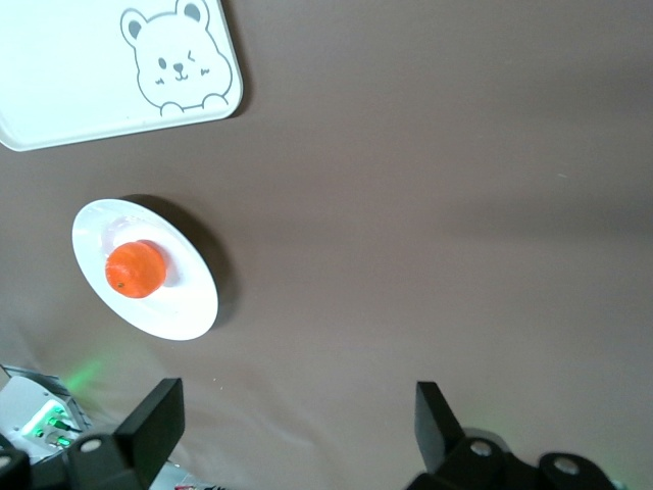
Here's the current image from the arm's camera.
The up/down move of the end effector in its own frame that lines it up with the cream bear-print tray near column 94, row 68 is 22 cm up.
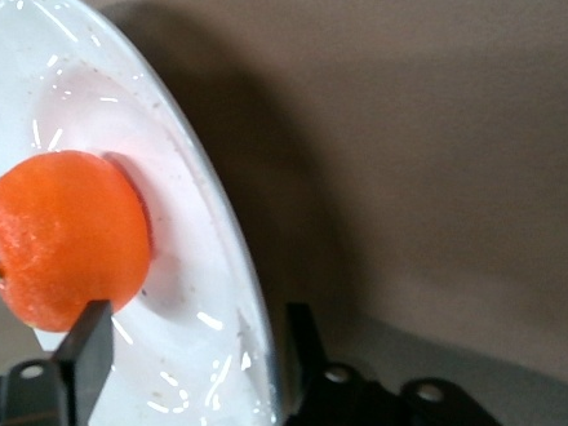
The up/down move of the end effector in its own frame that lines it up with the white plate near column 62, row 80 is 8 cm up.
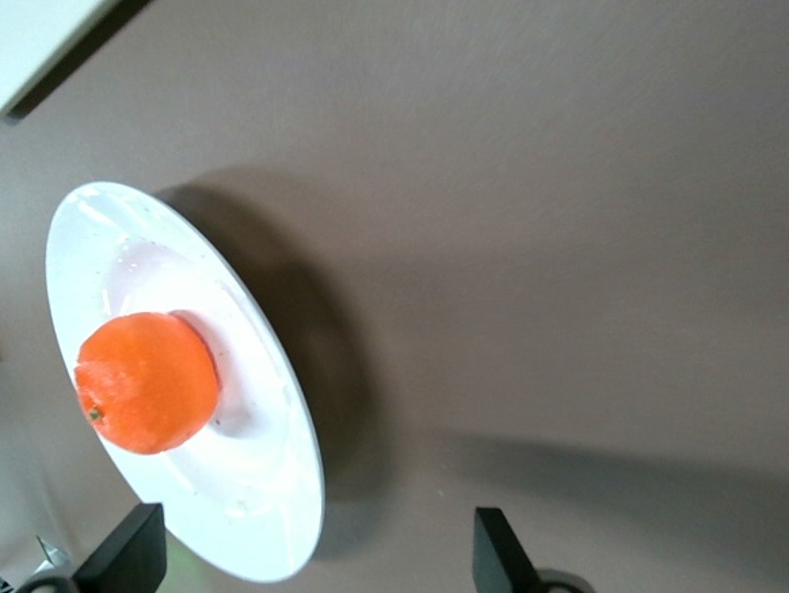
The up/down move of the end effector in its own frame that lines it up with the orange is 3 cm up.
